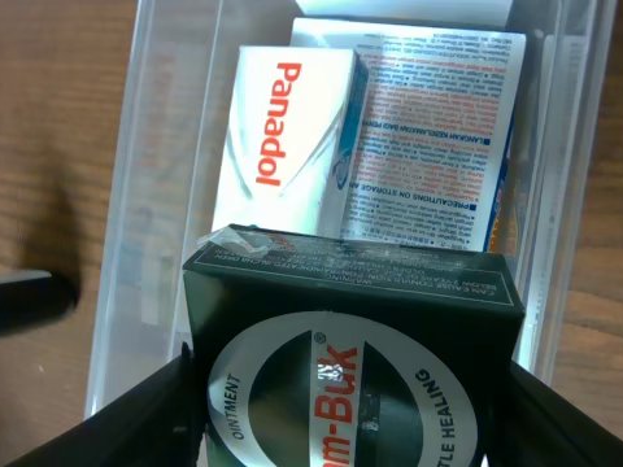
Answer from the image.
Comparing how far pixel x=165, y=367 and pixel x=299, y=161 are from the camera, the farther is pixel x=299, y=161.
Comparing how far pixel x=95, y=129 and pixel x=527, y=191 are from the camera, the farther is pixel x=95, y=129.
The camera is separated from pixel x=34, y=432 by 28 centimeters.
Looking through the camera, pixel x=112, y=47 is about 26 centimeters away.
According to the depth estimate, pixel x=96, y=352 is 27 centimeters from the camera.
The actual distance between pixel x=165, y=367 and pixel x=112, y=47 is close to 24 centimeters.
